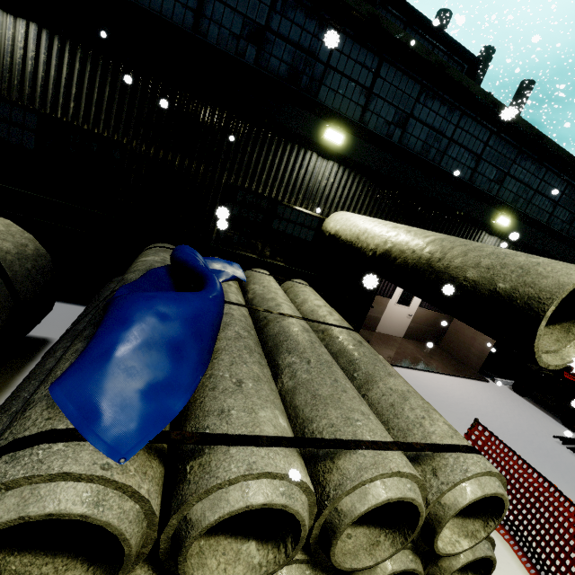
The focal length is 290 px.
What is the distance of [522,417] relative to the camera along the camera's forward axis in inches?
349

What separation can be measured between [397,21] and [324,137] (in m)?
6.21

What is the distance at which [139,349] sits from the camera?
2.06 m

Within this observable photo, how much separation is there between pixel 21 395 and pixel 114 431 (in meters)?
2.02

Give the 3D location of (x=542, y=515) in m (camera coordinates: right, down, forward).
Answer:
(3.48, 3.11, 3.93)

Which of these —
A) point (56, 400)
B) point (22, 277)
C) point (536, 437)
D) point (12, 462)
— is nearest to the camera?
point (12, 462)

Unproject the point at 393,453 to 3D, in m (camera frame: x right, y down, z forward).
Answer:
(0.90, 1.40, 2.42)

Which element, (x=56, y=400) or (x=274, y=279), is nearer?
(x=56, y=400)

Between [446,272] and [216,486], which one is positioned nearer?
[216,486]

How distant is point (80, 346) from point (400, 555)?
11.3 ft

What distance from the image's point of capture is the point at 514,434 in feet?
25.0

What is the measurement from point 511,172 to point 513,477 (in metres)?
8.34

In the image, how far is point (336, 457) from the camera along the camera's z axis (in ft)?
7.73

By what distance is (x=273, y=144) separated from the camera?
252 inches

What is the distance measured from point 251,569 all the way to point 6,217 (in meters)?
7.08

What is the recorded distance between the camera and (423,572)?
276cm

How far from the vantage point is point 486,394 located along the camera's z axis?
9.62 m

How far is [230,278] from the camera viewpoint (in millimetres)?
5133

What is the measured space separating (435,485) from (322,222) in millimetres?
6043

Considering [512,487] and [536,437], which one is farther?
[536,437]

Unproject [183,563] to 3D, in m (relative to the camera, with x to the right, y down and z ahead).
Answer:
(-0.63, 1.67, 1.74)

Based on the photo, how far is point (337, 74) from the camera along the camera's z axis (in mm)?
6410

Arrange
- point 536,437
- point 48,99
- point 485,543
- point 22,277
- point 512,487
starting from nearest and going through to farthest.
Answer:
point 485,543 < point 22,277 < point 512,487 < point 48,99 < point 536,437
